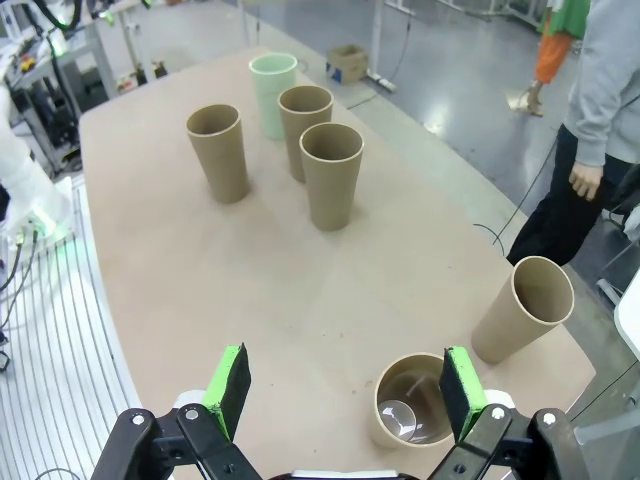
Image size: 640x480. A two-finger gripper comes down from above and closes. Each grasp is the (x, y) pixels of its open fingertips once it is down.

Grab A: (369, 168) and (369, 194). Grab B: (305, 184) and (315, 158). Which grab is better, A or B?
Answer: B

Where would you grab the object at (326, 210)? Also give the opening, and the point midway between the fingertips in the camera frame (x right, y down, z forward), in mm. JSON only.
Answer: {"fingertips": [[298, 169], [362, 175]], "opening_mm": 89, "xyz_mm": [13, -110, 487]}

